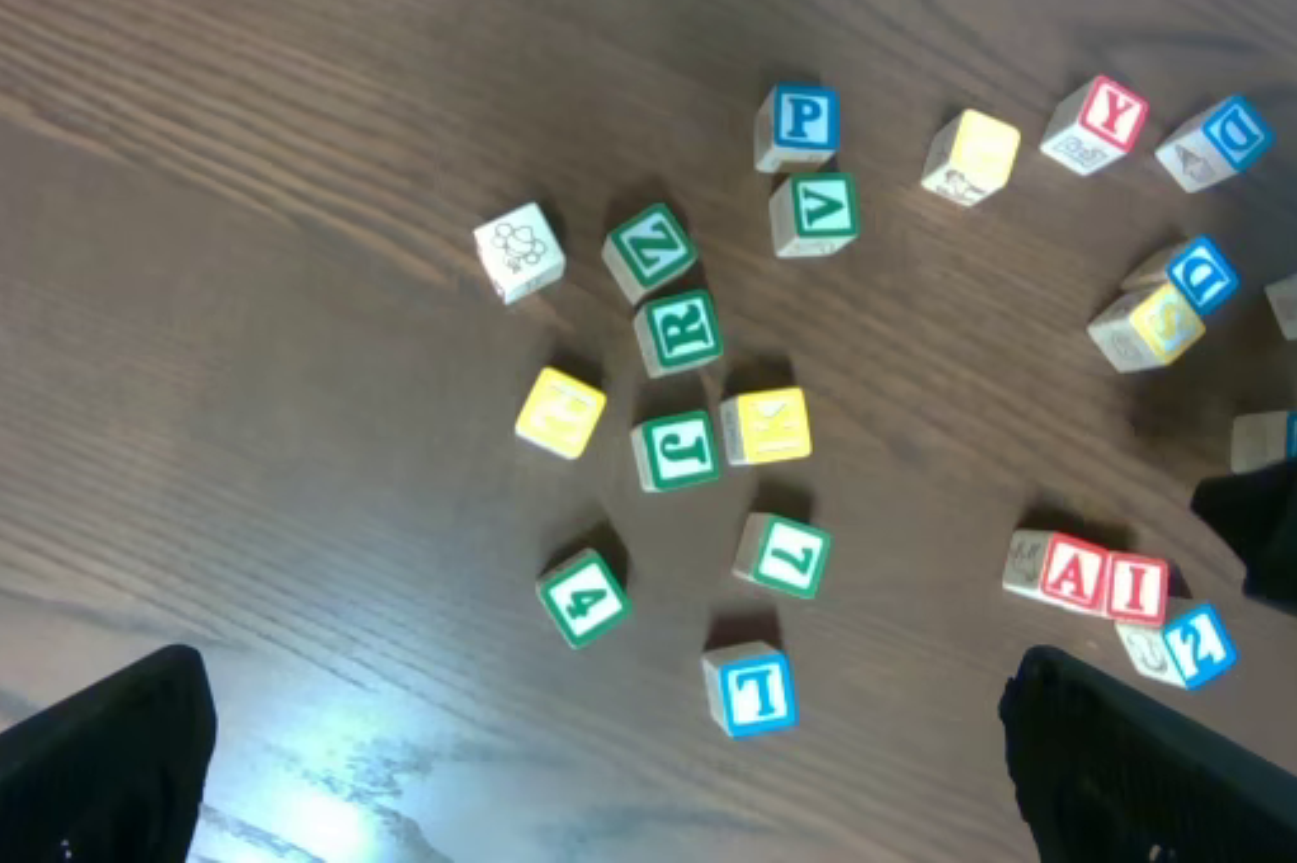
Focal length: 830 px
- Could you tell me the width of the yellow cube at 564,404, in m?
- 0.031 metres
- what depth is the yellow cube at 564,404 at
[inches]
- 13.8 inches
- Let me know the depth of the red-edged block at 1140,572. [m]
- 0.373 metres
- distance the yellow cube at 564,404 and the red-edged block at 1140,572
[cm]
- 27.3 centimetres
